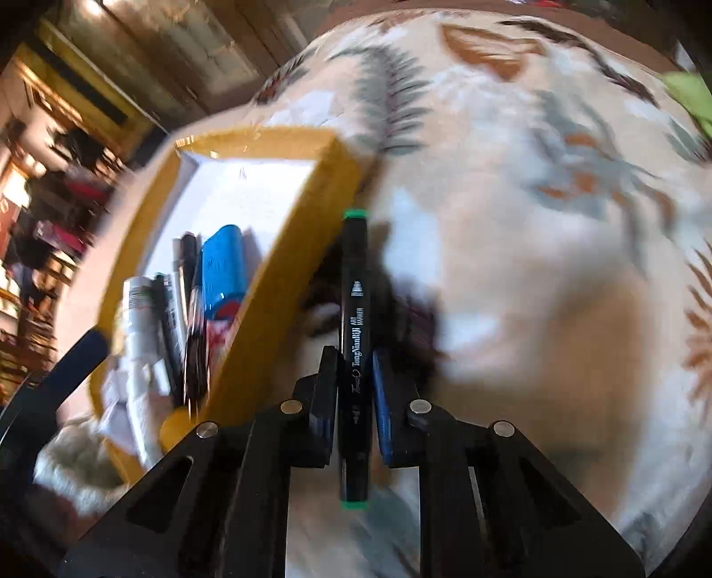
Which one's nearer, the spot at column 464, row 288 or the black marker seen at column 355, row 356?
black marker seen at column 355, row 356
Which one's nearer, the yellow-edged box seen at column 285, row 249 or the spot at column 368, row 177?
yellow-edged box seen at column 285, row 249
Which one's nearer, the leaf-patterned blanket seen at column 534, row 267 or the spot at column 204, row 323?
leaf-patterned blanket seen at column 534, row 267
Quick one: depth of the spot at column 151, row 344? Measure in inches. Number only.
7.4
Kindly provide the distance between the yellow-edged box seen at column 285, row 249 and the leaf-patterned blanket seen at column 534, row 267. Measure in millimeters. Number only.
133
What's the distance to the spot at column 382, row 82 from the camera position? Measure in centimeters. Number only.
19.9
